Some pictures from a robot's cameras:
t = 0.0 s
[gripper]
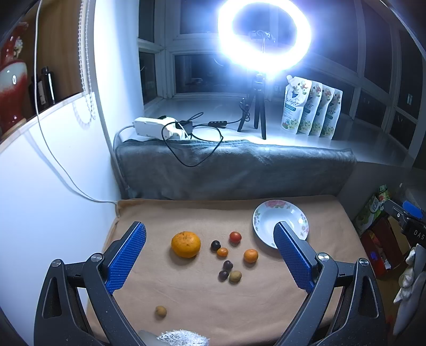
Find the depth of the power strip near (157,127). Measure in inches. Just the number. 14.7
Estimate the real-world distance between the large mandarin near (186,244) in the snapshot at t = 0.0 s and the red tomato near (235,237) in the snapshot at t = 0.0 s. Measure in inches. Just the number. 4.9
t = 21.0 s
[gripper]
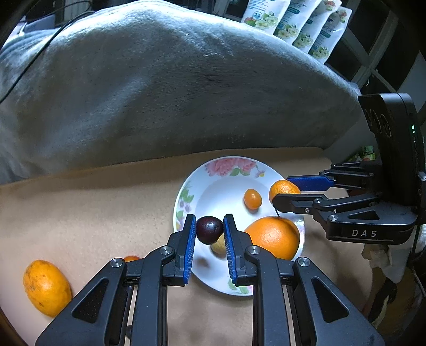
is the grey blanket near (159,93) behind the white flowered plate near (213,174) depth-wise no
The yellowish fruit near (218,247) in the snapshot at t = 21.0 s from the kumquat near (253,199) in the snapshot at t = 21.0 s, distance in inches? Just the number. 3.0
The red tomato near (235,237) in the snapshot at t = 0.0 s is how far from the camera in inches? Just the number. 15.2
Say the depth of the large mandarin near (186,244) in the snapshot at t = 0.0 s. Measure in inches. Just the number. 13.8
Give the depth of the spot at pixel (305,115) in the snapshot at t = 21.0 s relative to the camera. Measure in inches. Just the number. 8.3
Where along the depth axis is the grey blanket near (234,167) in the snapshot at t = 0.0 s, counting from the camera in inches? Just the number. 16.2
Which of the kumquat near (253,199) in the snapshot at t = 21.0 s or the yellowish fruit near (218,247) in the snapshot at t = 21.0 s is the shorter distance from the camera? yellowish fruit
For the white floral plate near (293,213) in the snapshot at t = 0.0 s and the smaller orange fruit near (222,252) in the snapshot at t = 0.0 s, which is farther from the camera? white floral plate
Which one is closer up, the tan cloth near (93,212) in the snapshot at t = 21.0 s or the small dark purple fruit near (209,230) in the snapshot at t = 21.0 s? small dark purple fruit
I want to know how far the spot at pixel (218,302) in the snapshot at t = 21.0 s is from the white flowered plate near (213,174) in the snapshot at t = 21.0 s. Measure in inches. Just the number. 6.3
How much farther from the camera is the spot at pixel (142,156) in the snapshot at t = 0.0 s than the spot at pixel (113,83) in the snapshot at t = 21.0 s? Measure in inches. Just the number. 12.2
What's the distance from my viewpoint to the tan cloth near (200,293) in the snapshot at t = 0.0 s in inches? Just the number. 11.6
